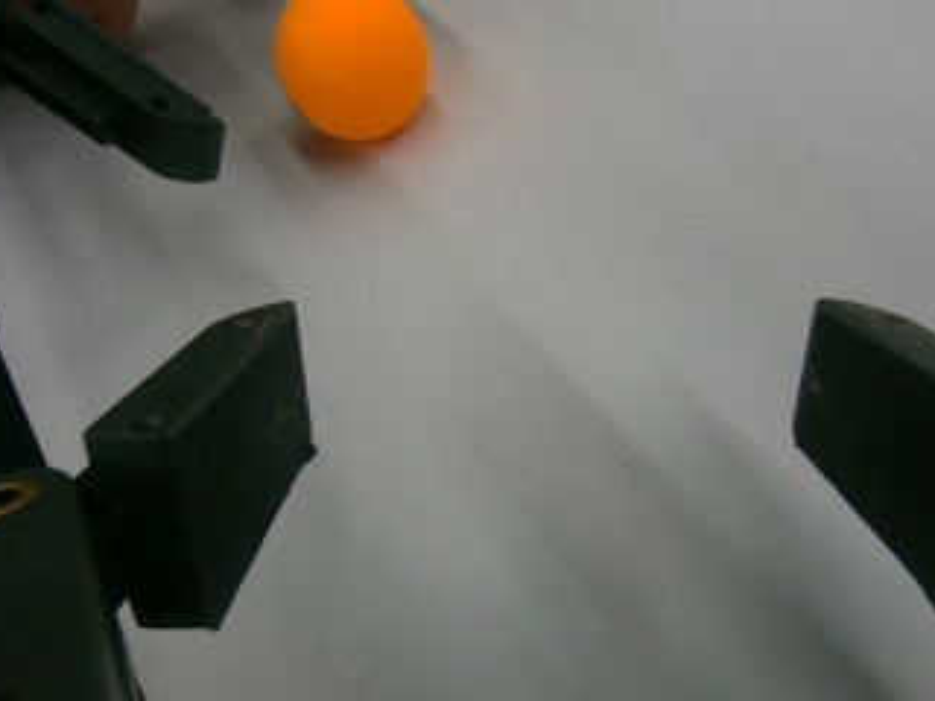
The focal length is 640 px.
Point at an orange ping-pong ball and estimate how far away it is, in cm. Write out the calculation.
Position in the image: (352, 42)
Endpoints: (279, 70), (428, 70)
Apparent size = 428 - 279 = 149 px
Actual size ≈ 3.7 cm
Distance from the camera = focal length · actual size / apparent size = 640 · 3.7 / 149 = 15.9 cm
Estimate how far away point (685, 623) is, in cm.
11.3
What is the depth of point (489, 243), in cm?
15.9
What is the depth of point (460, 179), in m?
0.17
